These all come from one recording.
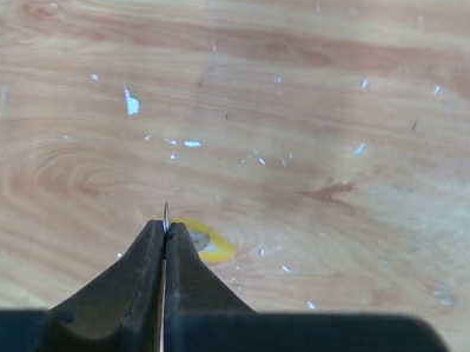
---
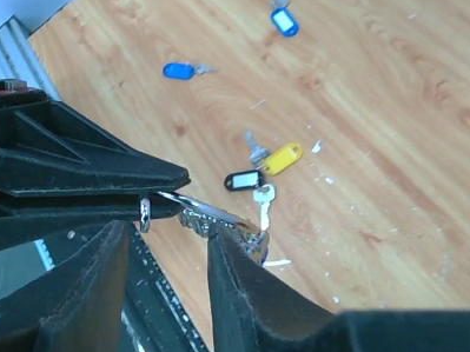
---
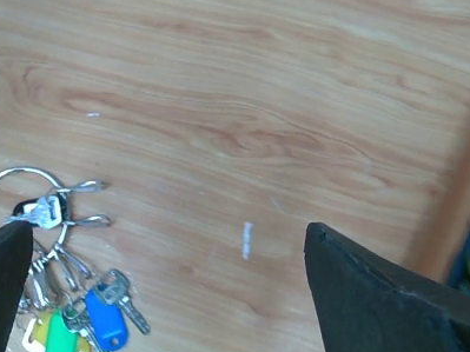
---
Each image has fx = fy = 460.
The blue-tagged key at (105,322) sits 32.6 cm from the camera.
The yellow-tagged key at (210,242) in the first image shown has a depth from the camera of 24.3 cm.
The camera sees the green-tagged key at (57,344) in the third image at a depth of 31.8 cm.
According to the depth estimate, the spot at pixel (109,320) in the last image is 32.7 cm from the camera.
